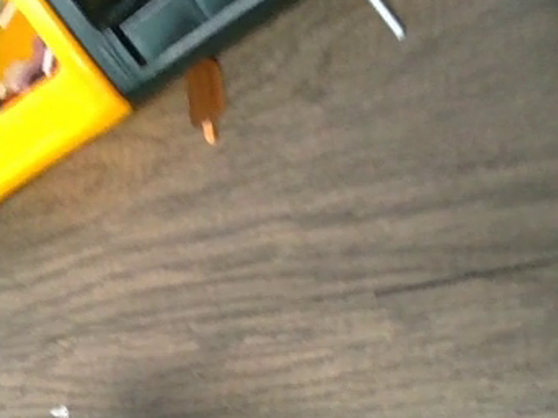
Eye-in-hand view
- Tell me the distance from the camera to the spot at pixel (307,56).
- It's 24.2 cm away.
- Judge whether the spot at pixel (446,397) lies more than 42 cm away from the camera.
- no
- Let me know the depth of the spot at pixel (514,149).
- It's about 19.7 cm away.
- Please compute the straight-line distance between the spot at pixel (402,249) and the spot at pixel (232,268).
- Best guess: 6.5 cm.
